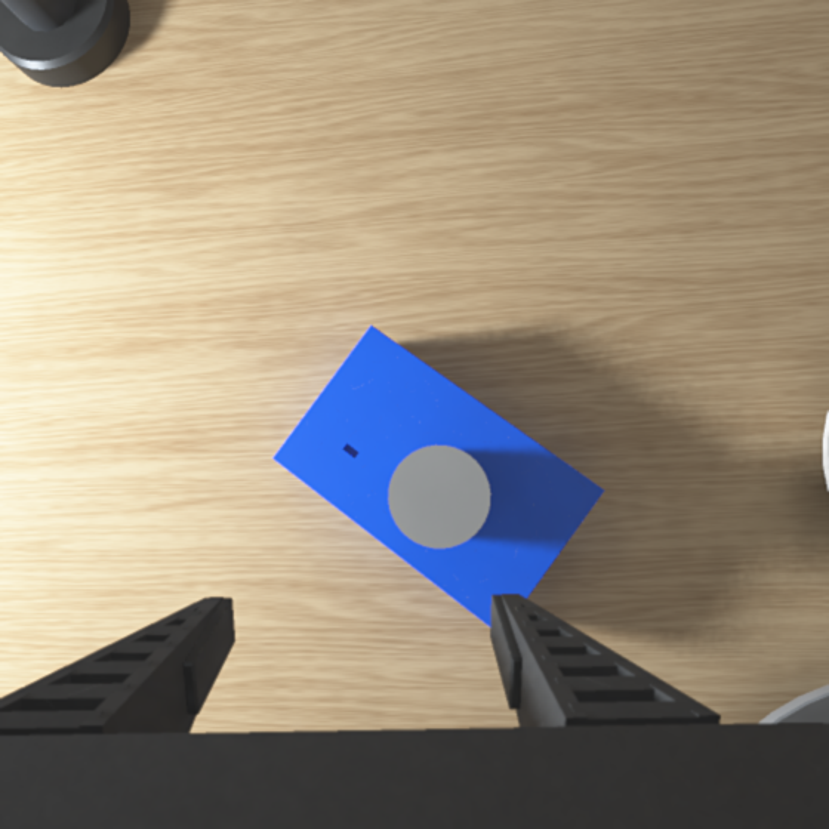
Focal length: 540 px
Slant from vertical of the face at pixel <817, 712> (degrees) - 67 degrees
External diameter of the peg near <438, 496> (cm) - 4.4 cm
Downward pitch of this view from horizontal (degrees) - 82 degrees
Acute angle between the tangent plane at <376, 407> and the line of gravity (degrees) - 90 degrees
